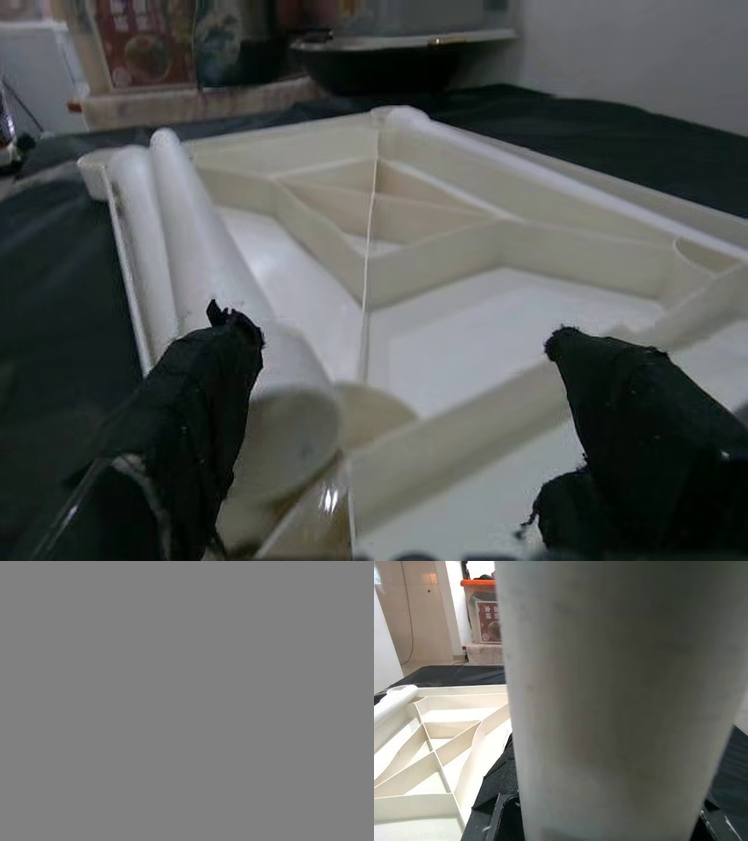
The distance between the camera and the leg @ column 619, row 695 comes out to 4.3 centimeters.
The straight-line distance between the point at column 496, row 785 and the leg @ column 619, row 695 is 4.6 centimeters.
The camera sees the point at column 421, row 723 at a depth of 40.6 centimeters.
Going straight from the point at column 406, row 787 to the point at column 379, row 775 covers 4.4 centimeters.
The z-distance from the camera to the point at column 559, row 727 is 4.8 centimeters.
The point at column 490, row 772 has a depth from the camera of 7.4 centimeters.
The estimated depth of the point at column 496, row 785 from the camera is 6.7 centimeters.
